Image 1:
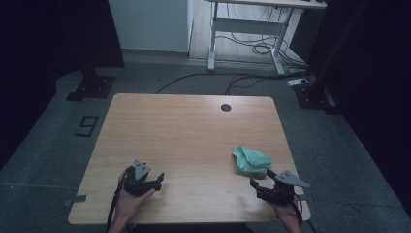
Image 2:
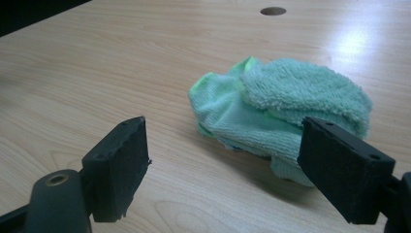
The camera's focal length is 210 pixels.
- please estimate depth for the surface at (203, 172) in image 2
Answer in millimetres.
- Roughly 175 mm
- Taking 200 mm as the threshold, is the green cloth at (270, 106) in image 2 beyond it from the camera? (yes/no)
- No
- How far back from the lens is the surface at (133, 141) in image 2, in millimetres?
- Roughly 80 mm
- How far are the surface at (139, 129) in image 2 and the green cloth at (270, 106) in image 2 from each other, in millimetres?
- Roughly 103 mm
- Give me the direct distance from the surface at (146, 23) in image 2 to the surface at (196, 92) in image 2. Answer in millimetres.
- Roughly 318 mm
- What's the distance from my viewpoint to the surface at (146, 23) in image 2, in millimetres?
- Roughly 441 mm
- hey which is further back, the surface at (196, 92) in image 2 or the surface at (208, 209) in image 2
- The surface at (196, 92) in image 2
